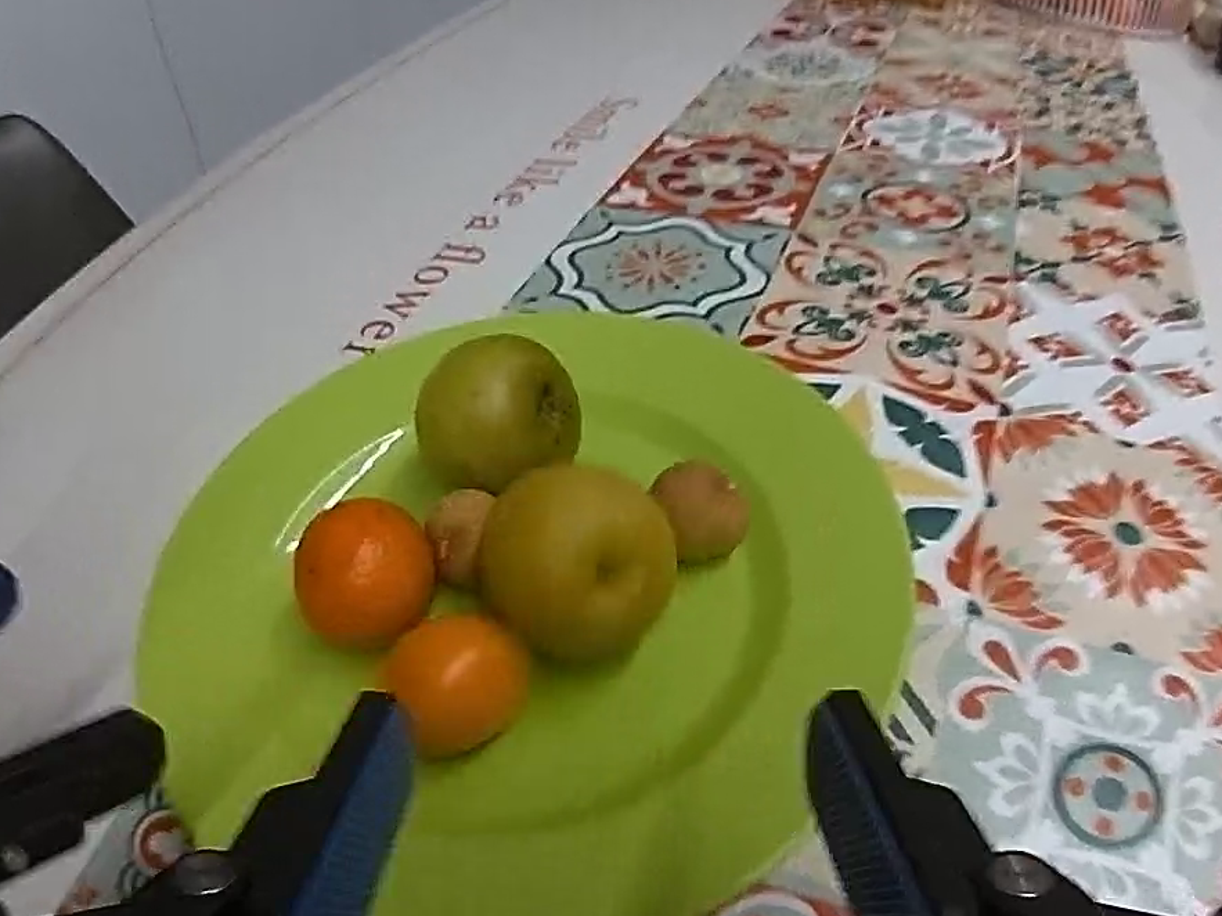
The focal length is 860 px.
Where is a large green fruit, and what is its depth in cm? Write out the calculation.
Pixel: (500, 408)
Edges: (418, 445), (568, 378)
Apparent size = √((568 − 418)² + (445 − 378)²) = 164 px
True size ≈ 4.7 cm
Depth = focal length × true size ÷ apparent size = 860 × 4.7 ÷ 164 = 24.6 cm
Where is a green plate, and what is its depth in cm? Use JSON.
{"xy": [638, 796], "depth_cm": 18.8}
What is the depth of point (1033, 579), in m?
0.228
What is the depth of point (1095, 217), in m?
0.364
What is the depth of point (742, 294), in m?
0.338
